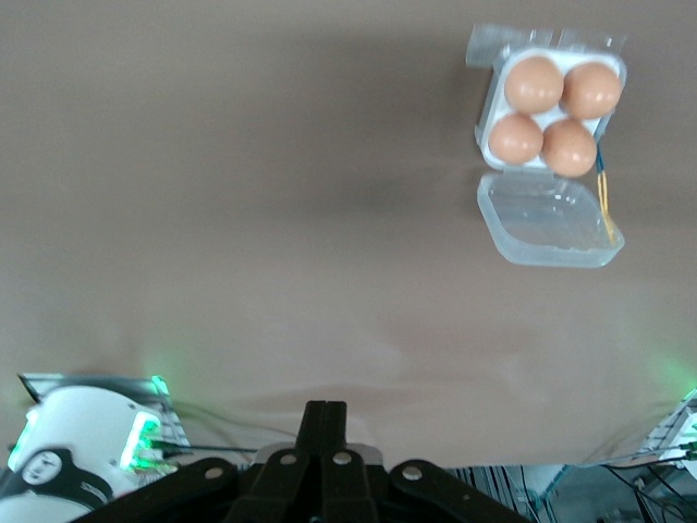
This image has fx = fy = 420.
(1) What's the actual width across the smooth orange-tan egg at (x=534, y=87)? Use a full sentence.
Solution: The smooth orange-tan egg at (x=534, y=87) is roughly 4cm across.
